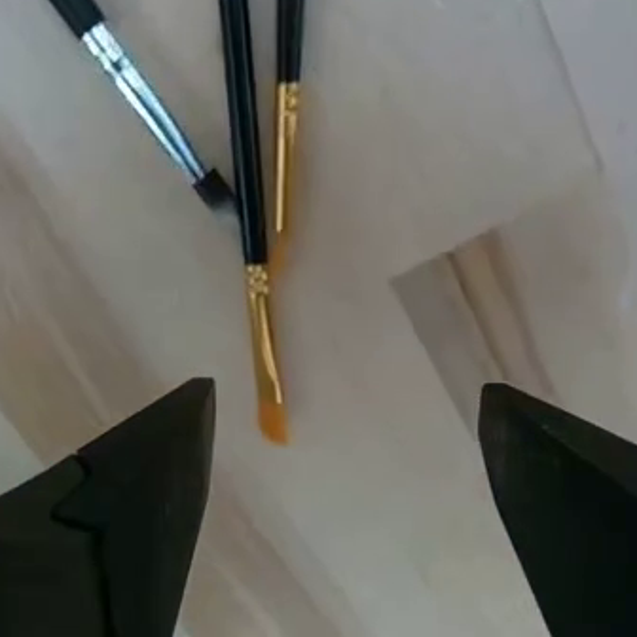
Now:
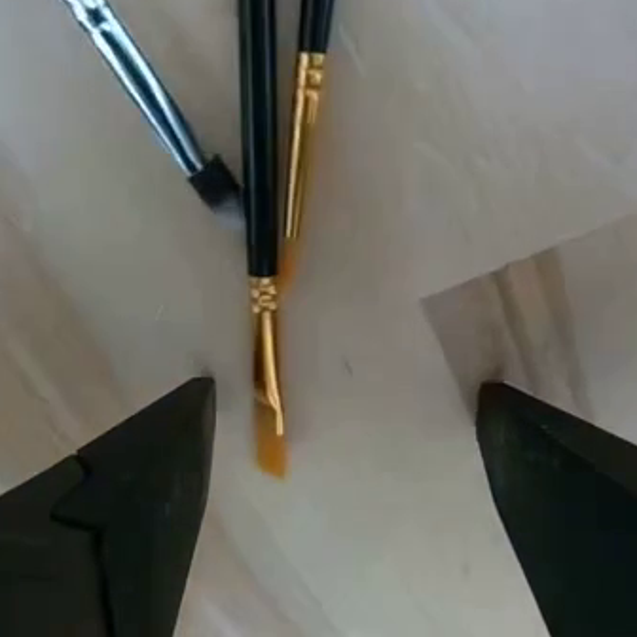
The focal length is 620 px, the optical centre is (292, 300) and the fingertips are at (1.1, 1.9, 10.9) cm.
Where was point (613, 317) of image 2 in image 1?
[554, 288]
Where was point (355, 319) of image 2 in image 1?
[336, 299]
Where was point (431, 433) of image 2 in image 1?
[410, 398]
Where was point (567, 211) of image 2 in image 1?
[502, 198]
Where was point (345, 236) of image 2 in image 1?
[322, 227]
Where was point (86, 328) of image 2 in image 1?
[116, 322]
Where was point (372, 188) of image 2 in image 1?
[341, 187]
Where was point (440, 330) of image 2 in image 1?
[408, 305]
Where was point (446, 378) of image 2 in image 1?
[417, 348]
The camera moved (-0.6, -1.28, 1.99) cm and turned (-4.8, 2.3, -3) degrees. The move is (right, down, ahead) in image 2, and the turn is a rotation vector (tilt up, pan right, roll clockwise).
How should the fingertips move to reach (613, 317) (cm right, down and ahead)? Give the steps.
In image 1: (554, 288)
Lens distortion: small
Without the rotation = (554, 288) rotated by (4.8, -2.3, 3) degrees = (528, 249)
Shift in x = 528 - 613 = -85 px
Pixels from centre = 528 - 292 = 236 px
Depth = (focal length * move right - pixels from centre * move ahead) / shift = (620 * (-0.6) - 236 * 1.99) / (-85) = (-372 - 469.64) / (-85) = -841.64 / (-85) = 9.9 cm
Right of the camera = (x - centre x) * depth / focal length = (613 - 292) * 9.9 / 620 = 5.1 cm
Down from the camera = (y - centre y) * depth / focal length = (317 - 300) * 9.9 / 620 = 0.3 cm
From the fingertips = (right, down, depth) - fingertips = (5.1, 0.3, 9.9) - (1.1, 1.9, 10.9) = (4.0, -1.6, -1.0) cm
Is that point where the fingertips would close? no
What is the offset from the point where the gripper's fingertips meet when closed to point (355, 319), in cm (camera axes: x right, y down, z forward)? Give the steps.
In image 1: (336, 299)
Lens distortion: small
Without the rotation = (336, 299) rotated by (4.8, -2.3, 3) degrees = (313, 249)
Shift in y = 249 - 319 = -70 px
Pixels from centre = 249 - 300 = -51 px
Depth = (focal length * move down - pixels from centre * move ahead) / shift = (620 * (-1.28) - (-51) * 1.99) / (-70) = (-793.6 - (-101.49)) / (-70) = -692.11 / (-70) = 9.9 cm
Right of the camera = (x - centre x) * depth / focal length = (355 - 292) * 9.9 / 620 = 1.0 cm
Down from the camera = (y - centre y) * depth / focal length = (319 - 300) * 9.9 / 620 = 0.3 cm
From the fingertips = (right, down, depth) - fingertips = (1.0, 0.3, 9.9) - (1.1, 1.9, 10.9) = (-0.1, -1.6, -1.0) cm
Is that point where the fingertips would close? maybe
